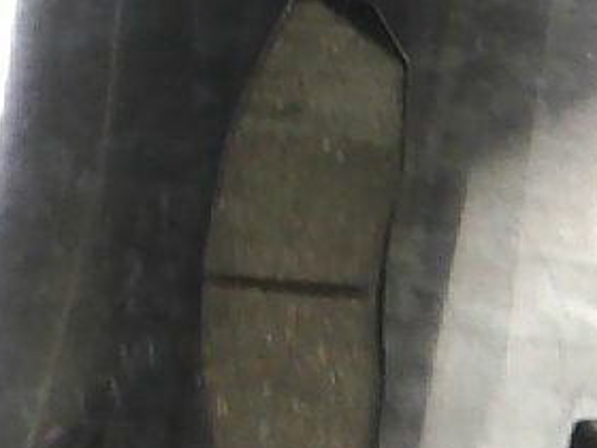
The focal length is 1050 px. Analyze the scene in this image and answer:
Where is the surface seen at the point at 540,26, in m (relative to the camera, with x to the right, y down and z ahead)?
(0.049, -0.040, 0.215)

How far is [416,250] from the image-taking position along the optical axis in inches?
8.47

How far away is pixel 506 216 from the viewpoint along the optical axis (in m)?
0.21

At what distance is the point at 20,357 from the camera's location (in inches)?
8.70

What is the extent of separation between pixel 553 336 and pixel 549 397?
0.01 metres

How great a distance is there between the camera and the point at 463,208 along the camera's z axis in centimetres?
21.5

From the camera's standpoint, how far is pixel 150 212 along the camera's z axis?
21.8 cm

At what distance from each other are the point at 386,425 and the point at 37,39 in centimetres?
10.7

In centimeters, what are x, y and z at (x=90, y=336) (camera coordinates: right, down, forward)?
(-4.3, 2.3, 22.0)

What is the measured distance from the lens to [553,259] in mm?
215

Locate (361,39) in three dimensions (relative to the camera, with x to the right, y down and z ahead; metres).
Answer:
(0.012, -0.036, 0.208)

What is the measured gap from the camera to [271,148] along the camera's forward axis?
0.21 meters

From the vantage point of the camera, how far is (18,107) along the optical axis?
0.22 meters

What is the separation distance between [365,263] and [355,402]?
0.089 ft

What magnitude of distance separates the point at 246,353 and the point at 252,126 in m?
0.04

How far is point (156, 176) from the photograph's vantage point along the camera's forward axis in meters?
0.22

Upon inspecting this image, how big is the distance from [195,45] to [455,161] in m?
0.06

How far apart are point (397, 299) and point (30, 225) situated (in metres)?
0.08
